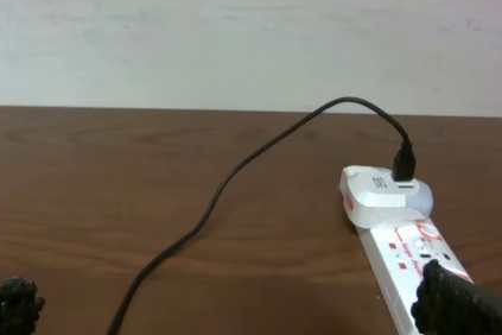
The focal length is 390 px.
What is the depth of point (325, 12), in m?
0.539
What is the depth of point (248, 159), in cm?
47.8
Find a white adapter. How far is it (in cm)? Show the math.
Location: (388, 204)
Edges: (370, 265), (440, 235)
Span in pixels = √((440 - 370)² + (265 - 235)²) = 76 px
Actual span ≈ 6.7 cm
Distance = focal length × actual span / span in pixels = 390 × 6.7 / 76 = 34.4 cm
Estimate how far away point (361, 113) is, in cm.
61.0
